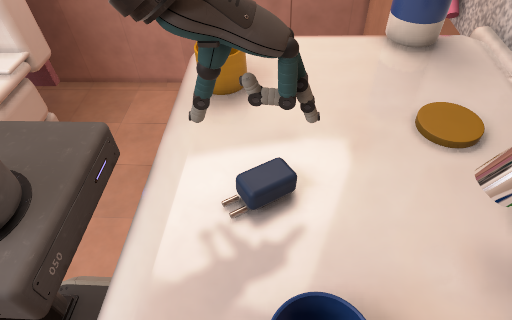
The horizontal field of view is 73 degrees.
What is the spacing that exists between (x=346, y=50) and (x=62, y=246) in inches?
19.20

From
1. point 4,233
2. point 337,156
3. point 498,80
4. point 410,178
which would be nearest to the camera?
point 410,178

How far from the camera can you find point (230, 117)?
1.433 feet

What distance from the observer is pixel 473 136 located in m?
0.38

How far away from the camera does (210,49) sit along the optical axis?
0.25 m

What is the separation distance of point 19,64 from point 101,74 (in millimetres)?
643

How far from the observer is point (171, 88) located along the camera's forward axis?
2077mm

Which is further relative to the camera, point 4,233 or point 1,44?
point 1,44

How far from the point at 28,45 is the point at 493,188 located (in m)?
1.80

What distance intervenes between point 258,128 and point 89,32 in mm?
1873

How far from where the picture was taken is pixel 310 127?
1.373 feet

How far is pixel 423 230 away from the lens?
317mm

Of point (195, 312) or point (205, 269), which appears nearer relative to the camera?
point (195, 312)

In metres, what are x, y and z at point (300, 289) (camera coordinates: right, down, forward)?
(0.036, 0.105, 0.284)

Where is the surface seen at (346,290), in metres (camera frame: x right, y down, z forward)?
(0.073, 0.106, 0.282)

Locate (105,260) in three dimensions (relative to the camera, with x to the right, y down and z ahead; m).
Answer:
(-0.570, 0.381, 1.319)

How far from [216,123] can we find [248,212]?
14.0cm

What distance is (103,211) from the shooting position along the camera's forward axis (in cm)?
147.6

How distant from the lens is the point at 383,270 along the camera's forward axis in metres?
0.29

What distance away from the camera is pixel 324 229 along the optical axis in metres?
0.32

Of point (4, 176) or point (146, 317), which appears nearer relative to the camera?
point (146, 317)

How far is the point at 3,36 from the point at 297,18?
133.0 cm

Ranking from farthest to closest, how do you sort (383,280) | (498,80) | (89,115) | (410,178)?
1. (89,115)
2. (498,80)
3. (410,178)
4. (383,280)
